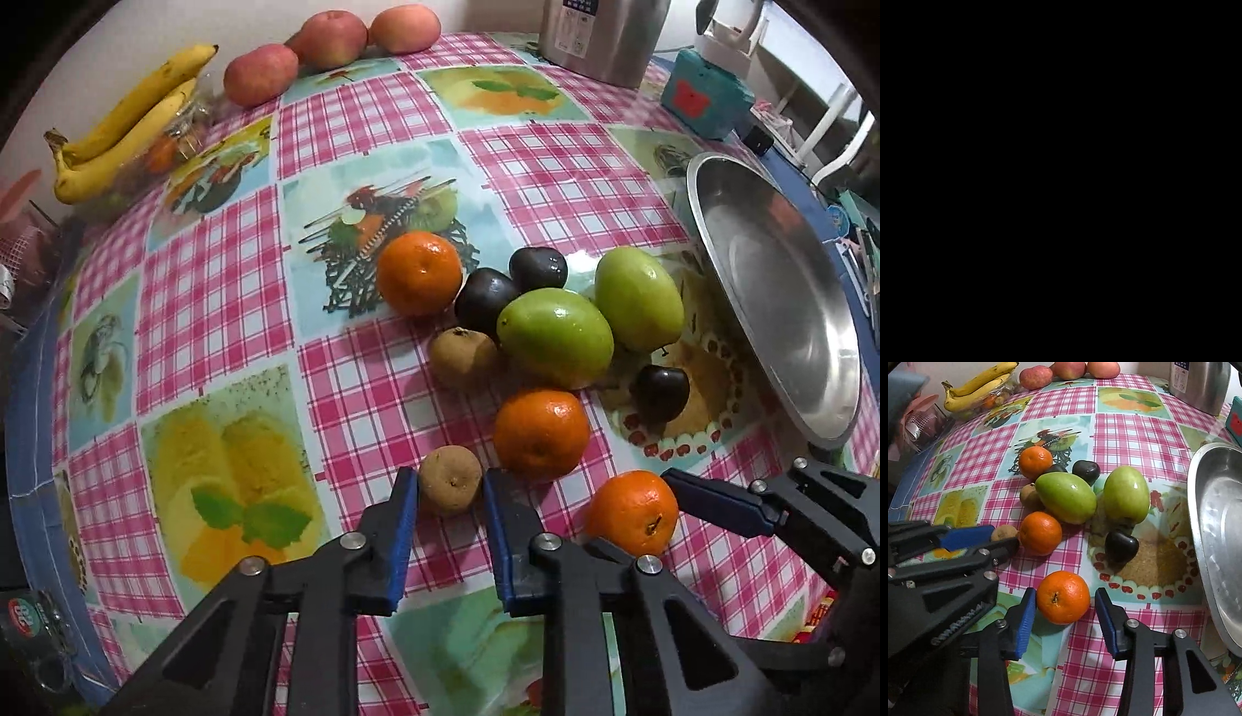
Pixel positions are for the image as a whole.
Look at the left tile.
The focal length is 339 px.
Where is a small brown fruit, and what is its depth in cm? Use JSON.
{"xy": [449, 481], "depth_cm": 11.4}
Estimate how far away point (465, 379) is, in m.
0.12
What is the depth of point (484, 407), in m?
0.14
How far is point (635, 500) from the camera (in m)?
0.10
